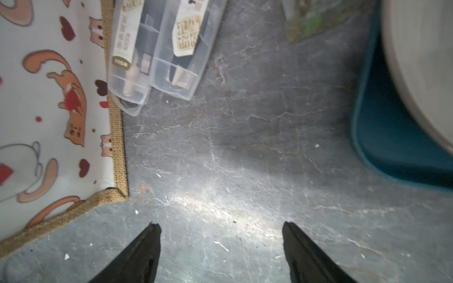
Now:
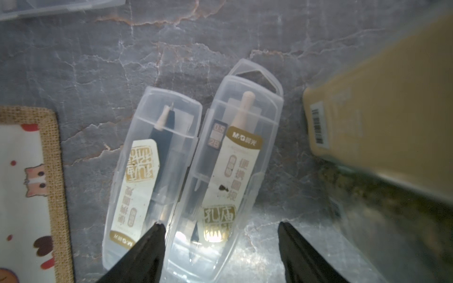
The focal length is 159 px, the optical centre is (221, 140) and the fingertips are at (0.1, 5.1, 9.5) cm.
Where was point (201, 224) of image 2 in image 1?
[175, 37]
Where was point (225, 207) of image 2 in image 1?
[193, 18]
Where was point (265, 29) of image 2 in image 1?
out of view
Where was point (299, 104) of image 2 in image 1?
out of view
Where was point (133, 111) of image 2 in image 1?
out of view
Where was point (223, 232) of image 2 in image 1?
[191, 40]
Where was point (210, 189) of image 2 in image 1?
[182, 4]
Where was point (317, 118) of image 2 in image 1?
out of view
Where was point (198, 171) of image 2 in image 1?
out of view
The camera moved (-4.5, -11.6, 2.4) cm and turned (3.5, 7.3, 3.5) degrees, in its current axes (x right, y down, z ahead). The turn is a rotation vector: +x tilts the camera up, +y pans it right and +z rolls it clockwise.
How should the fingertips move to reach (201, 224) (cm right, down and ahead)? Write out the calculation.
In image 1: (175, 37)
Lens distortion: small, but non-square pixels can throw off triangulation
Estimated depth ≈ 10.2 cm
Right of the camera ≈ -1.3 cm
Down from the camera ≈ 5.0 cm
From the fingertips = (right, down, depth) - fingertips = (-1.3, 5.0, 10.2) - (0.1, 5.1, 9.5) = (-1.4, -0.1, 0.7) cm
If I closed now, would that point be between the fingertips? maybe
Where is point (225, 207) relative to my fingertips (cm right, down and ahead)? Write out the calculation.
In image 1: (193, 18)
Lens distortion: small, but non-square pixels can throw off triangulation
Estimated depth ≈ 9.9 cm
Right of the camera ≈ 0.2 cm
Down from the camera ≈ 3.9 cm
From the fingertips = (right, down, depth) - fingertips = (0.2, 3.9, 9.9) - (0.1, 5.1, 9.5) = (0.1, -1.2, 0.4) cm
If I closed now, would that point be between the fingertips? maybe
